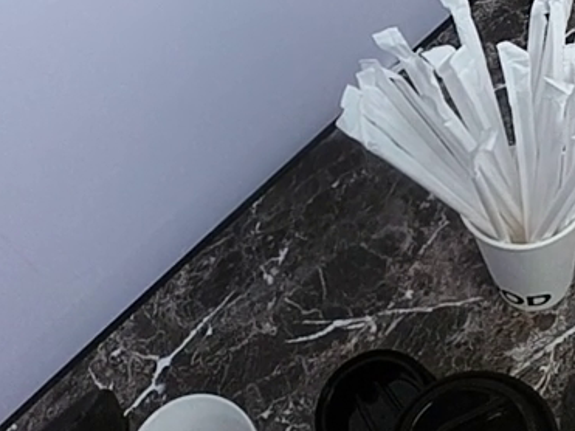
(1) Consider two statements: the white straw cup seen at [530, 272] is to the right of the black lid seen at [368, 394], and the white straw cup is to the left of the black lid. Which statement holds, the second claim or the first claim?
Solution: The first claim
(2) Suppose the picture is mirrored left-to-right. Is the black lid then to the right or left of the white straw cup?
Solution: Right
